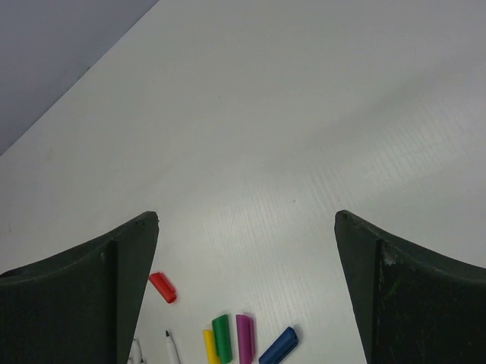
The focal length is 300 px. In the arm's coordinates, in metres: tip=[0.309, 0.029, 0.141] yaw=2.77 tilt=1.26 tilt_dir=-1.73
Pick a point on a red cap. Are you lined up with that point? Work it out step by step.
Red cap: at (157, 278)
Going straight down, the gripper lands at: (330, 242)
Error right in the image ~ -0.198 m
Error up in the image ~ -0.028 m
Image right, in the arm's axes = (cos(yaw), sin(yaw)) = (cos(2.77), sin(2.77)) = (-0.932, 0.363)
Image up, in the arm's axes = (-sin(yaw), cos(yaw)) = (-0.363, -0.932)
Move = error right * image right + error up * image up = -0.198 * (-0.932, 0.363) + (-0.028) * (-0.363, -0.932) = (0.195, -0.046) m
Goal = tip + move = (0.309, 0.029) + (0.195, -0.046) = (0.504, -0.017) m
Distance to move = sqrt(0.195**2 + (-0.046)**2) = 0.200 m
Lined up (within 0.02 m)? 0.200 >= 0.02, so no
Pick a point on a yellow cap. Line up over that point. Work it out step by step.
Yellow cap: at (209, 344)
Going straight down, the gripper lands at: (330, 242)
Error right in the image ~ -0.121 m
Error up in the image ~ -0.089 m
Image right, in the arm's axes = (cos(yaw), sin(yaw)) = (cos(2.77), sin(2.77)) = (-0.932, 0.363)
Image up, in the arm's axes = (-sin(yaw), cos(yaw)) = (-0.363, -0.932)
Move = error right * image right + error up * image up = -0.121 * (-0.932, 0.363) + (-0.089) * (-0.363, -0.932) = (0.145, 0.039) m
Goal = tip + move = (0.309, 0.029) + (0.145, 0.039) = (0.454, 0.068) m
Distance to move = sqrt(0.145**2 + 0.039**2) = 0.150 m
Lined up before moving (within 0.02 m)? 0.150 >= 0.02, so no
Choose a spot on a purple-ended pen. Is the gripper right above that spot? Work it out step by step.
Purple-ended pen: at (245, 327)
Going straight down, the gripper lands at: (330, 242)
Error right in the image ~ -0.081 m
Error up in the image ~ -0.071 m
Image right, in the arm's axes = (cos(yaw), sin(yaw)) = (cos(2.77), sin(2.77)) = (-0.932, 0.363)
Image up, in the arm's axes = (-sin(yaw), cos(yaw)) = (-0.363, -0.932)
Move = error right * image right + error up * image up = -0.081 * (-0.932, 0.363) + (-0.071) * (-0.363, -0.932) = (0.101, 0.037) m
Goal = tip + move = (0.309, 0.029) + (0.101, 0.037) = (0.410, 0.066) m
Distance to move = sqrt(0.101**2 + 0.037**2) = 0.108 m
Lined up (within 0.02 m)? 0.108 >= 0.02, so no
